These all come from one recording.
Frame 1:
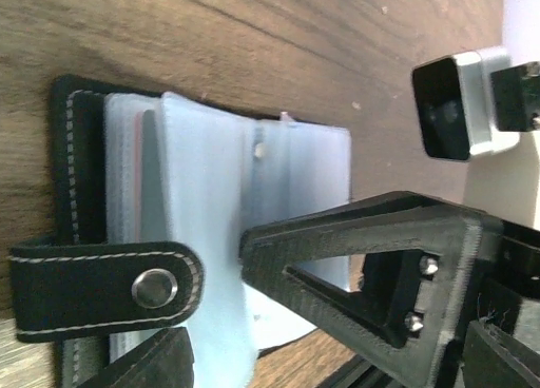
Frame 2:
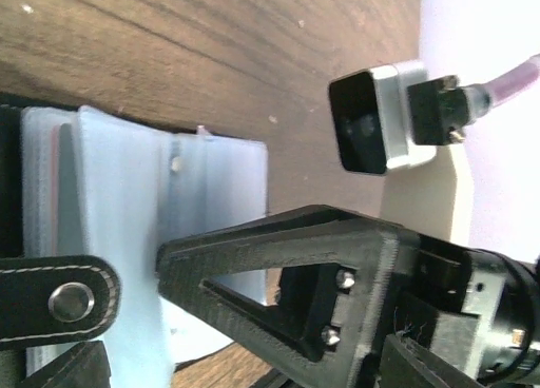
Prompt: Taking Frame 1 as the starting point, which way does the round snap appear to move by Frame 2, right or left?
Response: left

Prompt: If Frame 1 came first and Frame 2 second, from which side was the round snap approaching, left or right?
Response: right

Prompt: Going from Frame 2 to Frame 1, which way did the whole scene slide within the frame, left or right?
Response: right

